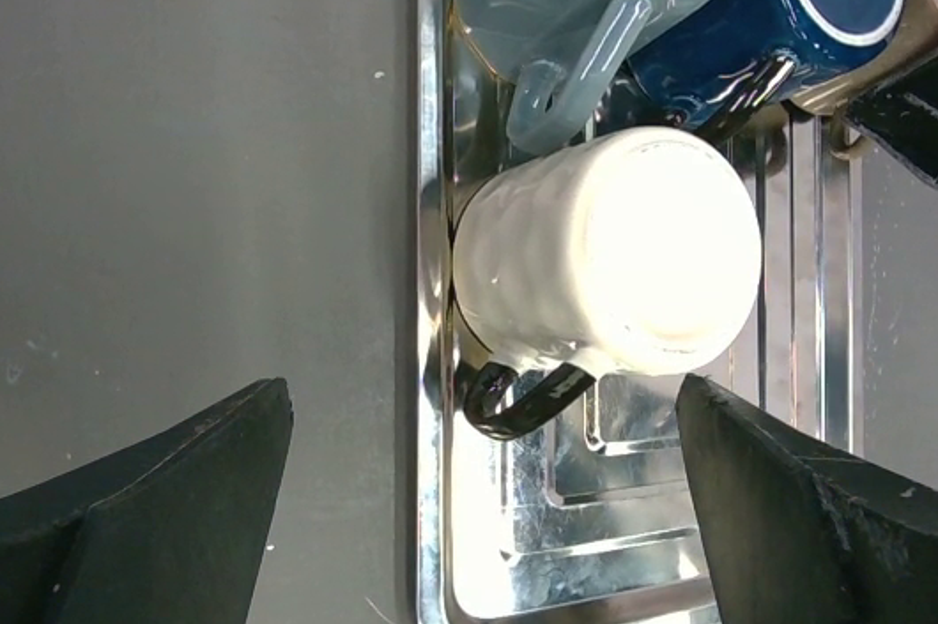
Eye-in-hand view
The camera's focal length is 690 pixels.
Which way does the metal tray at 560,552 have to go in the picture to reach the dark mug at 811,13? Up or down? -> Up.
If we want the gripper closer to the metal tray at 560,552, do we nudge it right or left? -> Right.
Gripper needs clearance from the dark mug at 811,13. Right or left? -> Left.
